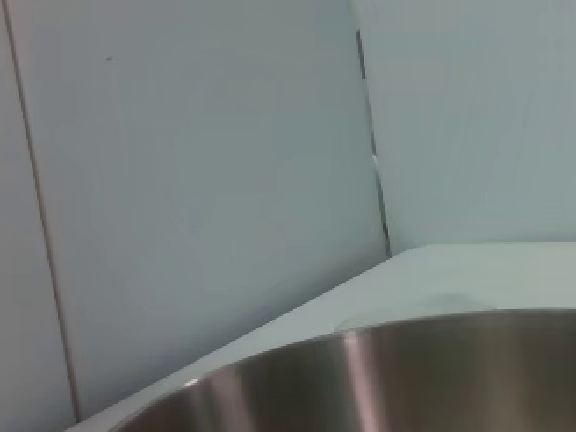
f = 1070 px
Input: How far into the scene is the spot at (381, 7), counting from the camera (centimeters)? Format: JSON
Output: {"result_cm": 90.3}
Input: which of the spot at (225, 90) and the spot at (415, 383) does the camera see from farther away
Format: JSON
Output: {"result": "spot at (225, 90)"}
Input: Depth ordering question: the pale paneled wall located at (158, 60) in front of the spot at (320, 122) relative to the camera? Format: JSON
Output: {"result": true}
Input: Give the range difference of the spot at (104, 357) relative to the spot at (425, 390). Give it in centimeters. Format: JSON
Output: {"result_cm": 26.8}
